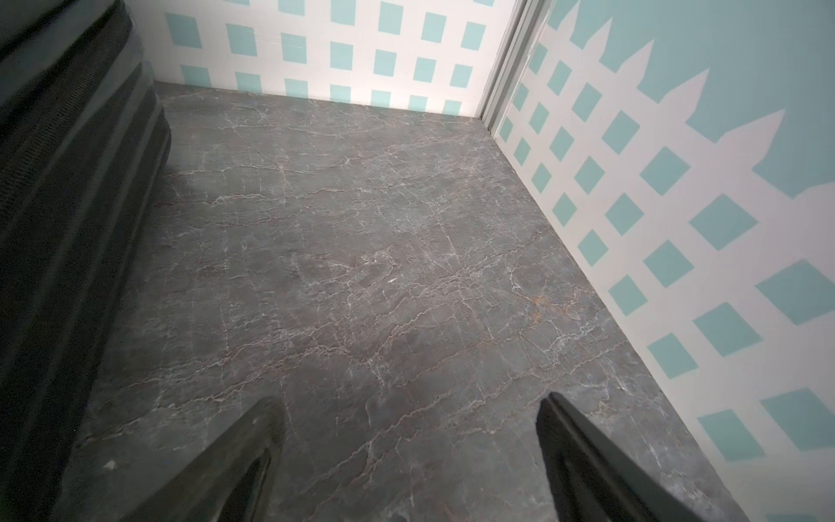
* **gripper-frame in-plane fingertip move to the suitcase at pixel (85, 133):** left by 6.6 inches and up by 2.9 inches
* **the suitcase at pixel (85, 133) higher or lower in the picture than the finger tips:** higher
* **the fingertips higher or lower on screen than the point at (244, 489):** higher
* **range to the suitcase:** 5.8 inches
